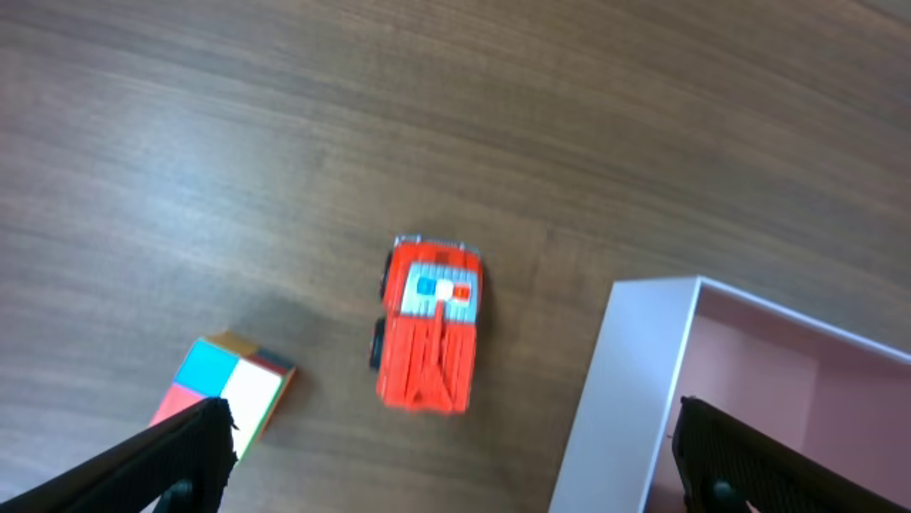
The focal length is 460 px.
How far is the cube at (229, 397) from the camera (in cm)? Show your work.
Actual span: about 5.2 cm
Edge pixels: (180, 370), (268, 419)
Span in the image = sqrt((268 - 180)^2 + (419 - 370)^2) = 101 px
Distance = focal length * actual span / span in the image = 460 * 5.2 / 101 = 23.7 cm
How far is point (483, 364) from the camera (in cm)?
31.4
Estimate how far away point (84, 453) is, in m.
0.267
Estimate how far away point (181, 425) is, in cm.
7.9
